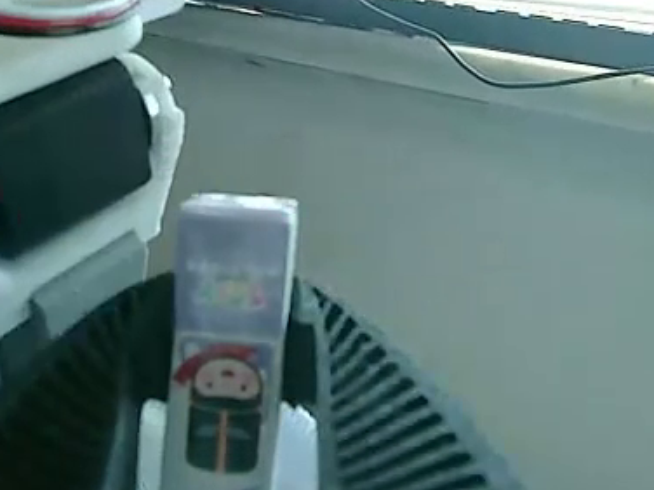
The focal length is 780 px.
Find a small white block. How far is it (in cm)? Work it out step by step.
Position in the image: (233, 306)
Endpoints: (171, 377), (281, 384)
Apparent span = √((281 − 171)² + (384 − 377)²) = 110 px
Physical span ≈ 1.6 cm
Distance from the camera = focal length × physical span ÷ apparent span = 780 × 1.6 ÷ 110 = 11.3 cm
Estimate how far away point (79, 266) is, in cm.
14.7
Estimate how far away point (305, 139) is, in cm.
58.8
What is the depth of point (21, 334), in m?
0.149
